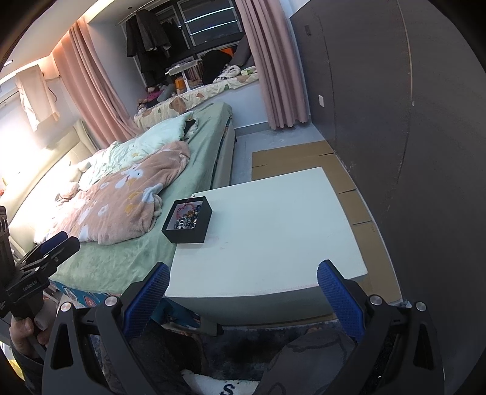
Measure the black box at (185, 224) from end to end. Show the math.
Real size ~ 13.7 cm
Edges: (180, 243), (193, 197)
Size in pixels = sqrt((193 - 180)**2 + (243 - 197)**2) = 48 px
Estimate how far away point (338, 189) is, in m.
1.059
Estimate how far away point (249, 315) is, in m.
0.484
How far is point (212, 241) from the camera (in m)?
0.474
